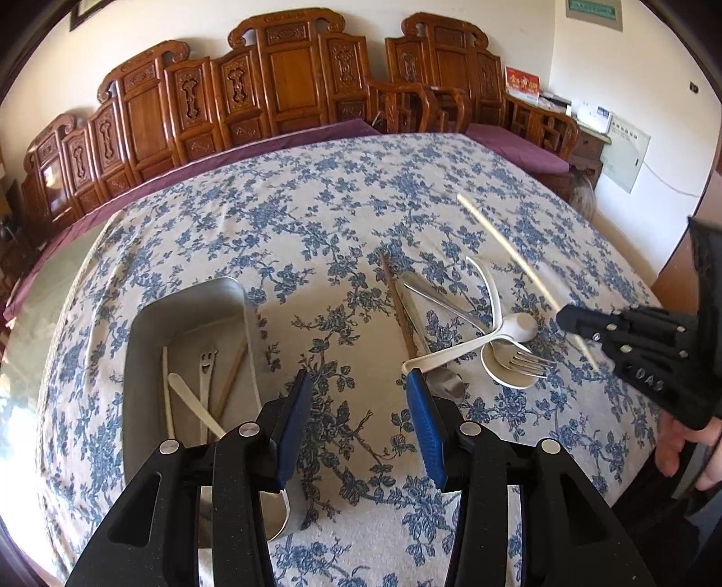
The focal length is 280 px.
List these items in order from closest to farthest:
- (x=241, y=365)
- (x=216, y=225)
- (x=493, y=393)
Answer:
(x=493, y=393), (x=241, y=365), (x=216, y=225)

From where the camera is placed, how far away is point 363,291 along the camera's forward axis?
28.1cm

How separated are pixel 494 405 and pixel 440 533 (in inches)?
4.40

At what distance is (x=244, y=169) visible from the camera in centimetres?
51.3

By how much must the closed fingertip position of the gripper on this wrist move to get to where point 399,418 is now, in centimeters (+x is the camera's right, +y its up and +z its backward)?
(3.0, -5.1, -6.9)

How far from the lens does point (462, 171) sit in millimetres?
475

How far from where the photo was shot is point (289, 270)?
0.994 feet

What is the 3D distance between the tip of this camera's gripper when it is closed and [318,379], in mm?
101

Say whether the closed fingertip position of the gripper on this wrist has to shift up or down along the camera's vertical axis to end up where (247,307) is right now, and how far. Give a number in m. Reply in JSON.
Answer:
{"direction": "up", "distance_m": 0.035}

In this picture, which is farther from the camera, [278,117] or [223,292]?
[278,117]

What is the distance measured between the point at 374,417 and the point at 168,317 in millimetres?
215

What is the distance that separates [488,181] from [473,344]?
0.387m

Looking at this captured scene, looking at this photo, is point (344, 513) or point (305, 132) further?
point (305, 132)

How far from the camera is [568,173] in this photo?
0.884 m

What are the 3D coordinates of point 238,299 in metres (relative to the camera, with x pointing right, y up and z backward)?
(-0.114, 0.007, -0.241)

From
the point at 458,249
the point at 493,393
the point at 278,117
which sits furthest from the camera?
the point at 278,117

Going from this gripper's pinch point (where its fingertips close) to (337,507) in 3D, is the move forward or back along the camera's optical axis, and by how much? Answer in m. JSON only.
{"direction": "forward", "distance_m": 0.027}

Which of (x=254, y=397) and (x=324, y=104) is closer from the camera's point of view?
(x=254, y=397)

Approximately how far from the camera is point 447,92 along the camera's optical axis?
68.3 centimetres

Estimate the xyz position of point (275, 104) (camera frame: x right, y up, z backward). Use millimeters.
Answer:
(-376, 888, -940)

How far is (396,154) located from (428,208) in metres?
0.233

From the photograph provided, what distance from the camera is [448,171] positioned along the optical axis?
0.471m

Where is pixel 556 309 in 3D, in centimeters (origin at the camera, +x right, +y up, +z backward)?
(22.3, -0.2, -26.0)

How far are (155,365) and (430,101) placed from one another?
87.3 cm

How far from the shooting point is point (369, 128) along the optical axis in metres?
0.972

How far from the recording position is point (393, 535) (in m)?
0.143

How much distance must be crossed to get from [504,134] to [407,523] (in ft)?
4.840
